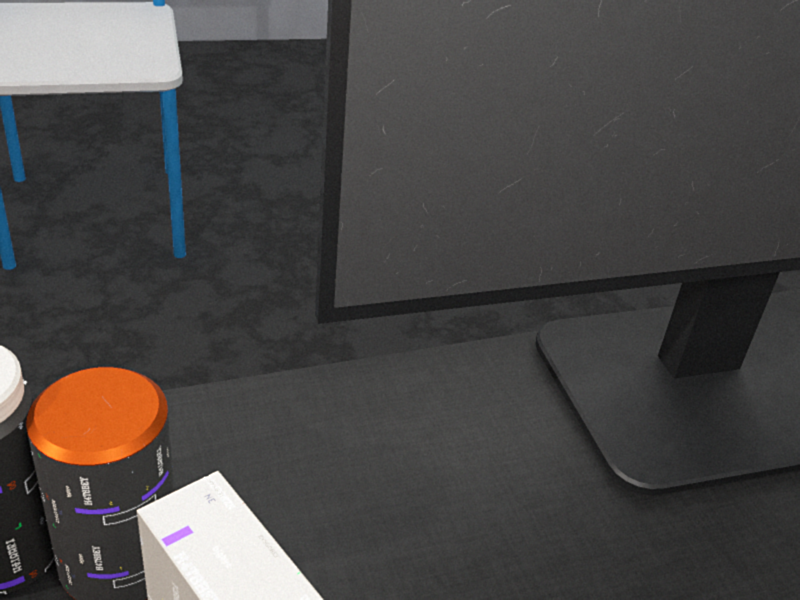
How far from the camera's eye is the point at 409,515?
0.59 m

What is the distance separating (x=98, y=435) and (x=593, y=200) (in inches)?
11.71

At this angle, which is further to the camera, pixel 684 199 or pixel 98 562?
pixel 684 199

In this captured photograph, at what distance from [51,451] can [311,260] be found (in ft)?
6.16

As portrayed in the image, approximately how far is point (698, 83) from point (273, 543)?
0.34 metres

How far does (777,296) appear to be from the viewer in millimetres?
800

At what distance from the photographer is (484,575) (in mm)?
557

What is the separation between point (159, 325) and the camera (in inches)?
81.92

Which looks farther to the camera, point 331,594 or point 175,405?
point 175,405

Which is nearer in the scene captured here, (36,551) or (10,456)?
(10,456)

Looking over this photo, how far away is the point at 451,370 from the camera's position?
693 millimetres

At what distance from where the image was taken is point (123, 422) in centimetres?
46.1

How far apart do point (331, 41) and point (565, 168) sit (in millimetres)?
157

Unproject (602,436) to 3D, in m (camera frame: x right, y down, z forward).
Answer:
(0.134, 0.091, 0.640)

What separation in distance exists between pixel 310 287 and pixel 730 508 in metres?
1.68

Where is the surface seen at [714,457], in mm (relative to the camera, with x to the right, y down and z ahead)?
(207, 104, 633)

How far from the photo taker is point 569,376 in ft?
2.24

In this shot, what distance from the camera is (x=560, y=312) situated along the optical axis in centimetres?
223.9

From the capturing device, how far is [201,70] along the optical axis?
306.2 centimetres

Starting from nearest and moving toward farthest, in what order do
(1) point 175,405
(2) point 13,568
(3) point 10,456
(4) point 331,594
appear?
(3) point 10,456 < (2) point 13,568 < (4) point 331,594 < (1) point 175,405

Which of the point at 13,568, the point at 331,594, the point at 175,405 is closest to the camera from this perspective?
the point at 13,568

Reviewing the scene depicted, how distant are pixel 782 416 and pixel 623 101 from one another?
0.931ft

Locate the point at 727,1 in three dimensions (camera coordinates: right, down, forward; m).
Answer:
(0.168, -0.153, 0.494)
